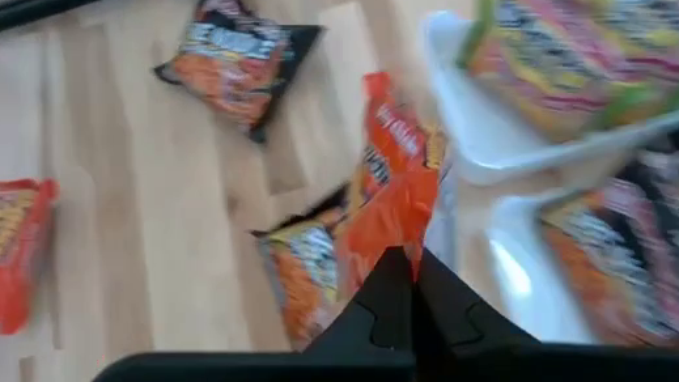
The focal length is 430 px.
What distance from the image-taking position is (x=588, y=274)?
0.30 meters

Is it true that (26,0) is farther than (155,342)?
Yes

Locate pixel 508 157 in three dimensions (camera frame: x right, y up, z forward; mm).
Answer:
(154, 30, 377)

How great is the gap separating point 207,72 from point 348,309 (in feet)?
1.24

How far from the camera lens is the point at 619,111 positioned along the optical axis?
11.83 inches

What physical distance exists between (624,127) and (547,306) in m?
0.15

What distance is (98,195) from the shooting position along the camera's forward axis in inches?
17.21

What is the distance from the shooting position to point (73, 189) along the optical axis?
44.4 centimetres

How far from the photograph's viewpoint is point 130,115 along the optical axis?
0.46 metres

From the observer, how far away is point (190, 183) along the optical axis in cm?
42.5

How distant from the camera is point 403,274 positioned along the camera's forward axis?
87mm

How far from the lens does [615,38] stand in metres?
0.31

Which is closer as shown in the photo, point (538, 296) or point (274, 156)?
point (538, 296)

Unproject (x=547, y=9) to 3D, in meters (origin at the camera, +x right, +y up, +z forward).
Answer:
(0.146, 0.127, 0.288)

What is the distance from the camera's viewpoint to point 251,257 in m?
0.40

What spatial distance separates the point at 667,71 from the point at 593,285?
17.1 centimetres

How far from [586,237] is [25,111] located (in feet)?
1.86

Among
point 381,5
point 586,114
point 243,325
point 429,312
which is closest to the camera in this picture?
point 429,312

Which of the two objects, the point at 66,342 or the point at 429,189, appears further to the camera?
the point at 66,342

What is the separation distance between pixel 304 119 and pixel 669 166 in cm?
30.0

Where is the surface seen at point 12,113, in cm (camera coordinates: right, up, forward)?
(-36.2, 8.6, 47.9)

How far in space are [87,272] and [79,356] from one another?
7.7 cm

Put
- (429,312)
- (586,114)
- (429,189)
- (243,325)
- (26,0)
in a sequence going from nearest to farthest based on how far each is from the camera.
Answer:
(429,312)
(429,189)
(586,114)
(243,325)
(26,0)
